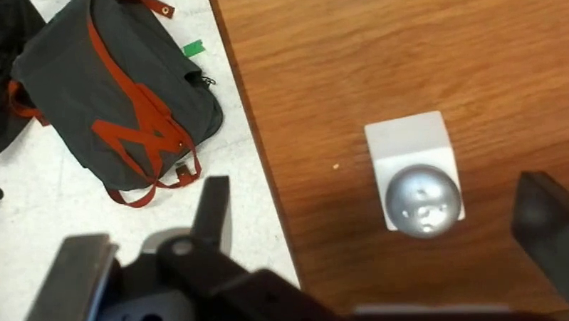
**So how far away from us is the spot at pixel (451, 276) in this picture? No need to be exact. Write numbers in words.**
twenty-eight centimetres

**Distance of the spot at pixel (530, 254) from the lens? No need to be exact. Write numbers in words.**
fifteen centimetres

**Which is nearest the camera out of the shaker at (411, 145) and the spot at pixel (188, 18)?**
the shaker at (411, 145)

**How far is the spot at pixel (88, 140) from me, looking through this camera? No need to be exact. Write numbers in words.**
one hundred centimetres

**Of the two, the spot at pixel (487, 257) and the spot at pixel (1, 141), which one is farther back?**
the spot at pixel (1, 141)

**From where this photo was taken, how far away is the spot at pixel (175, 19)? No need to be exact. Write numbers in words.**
one hundred two centimetres

